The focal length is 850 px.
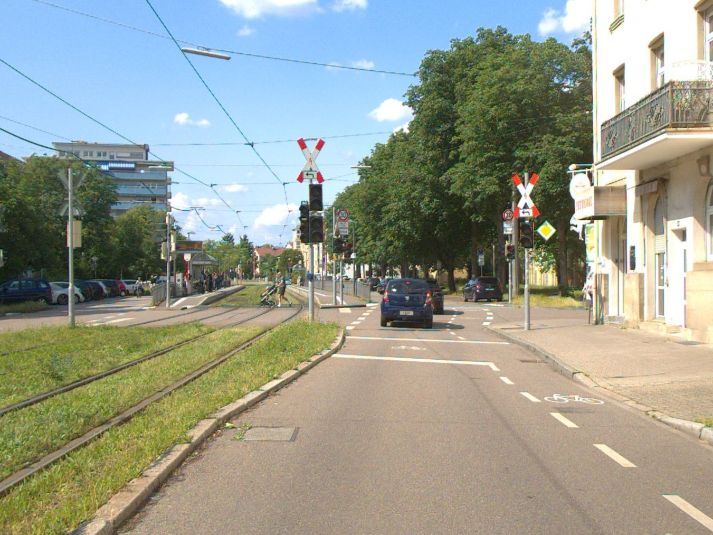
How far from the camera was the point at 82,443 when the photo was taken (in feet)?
24.6

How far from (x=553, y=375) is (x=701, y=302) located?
618 centimetres

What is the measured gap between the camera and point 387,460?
713cm

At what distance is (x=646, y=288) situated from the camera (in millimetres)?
22566

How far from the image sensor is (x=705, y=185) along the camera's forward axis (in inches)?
748

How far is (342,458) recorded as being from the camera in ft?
23.4

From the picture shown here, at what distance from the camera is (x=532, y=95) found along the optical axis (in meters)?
43.5

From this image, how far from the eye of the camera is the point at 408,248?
73281mm

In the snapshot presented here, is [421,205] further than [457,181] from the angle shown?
Yes

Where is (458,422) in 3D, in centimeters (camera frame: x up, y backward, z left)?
(-161, -918, -110)

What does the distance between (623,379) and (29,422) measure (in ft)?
28.1

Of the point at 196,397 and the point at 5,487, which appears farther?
the point at 196,397

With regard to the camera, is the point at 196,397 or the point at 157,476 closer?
the point at 157,476

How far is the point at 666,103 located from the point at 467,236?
157ft

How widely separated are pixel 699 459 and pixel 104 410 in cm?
633

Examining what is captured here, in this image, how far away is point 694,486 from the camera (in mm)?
6202

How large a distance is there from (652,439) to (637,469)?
1.69 m

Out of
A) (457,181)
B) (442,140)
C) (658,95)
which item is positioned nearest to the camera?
(658,95)

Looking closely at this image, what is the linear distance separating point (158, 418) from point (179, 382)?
3.70m

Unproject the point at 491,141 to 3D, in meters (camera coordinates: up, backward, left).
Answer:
(6.47, -45.72, -7.29)

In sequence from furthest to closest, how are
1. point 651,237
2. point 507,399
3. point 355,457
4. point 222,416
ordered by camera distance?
point 651,237 → point 507,399 → point 222,416 → point 355,457

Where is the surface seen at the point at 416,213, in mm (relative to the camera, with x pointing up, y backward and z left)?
(3889, -64685, -4583)

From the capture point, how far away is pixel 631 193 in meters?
23.5
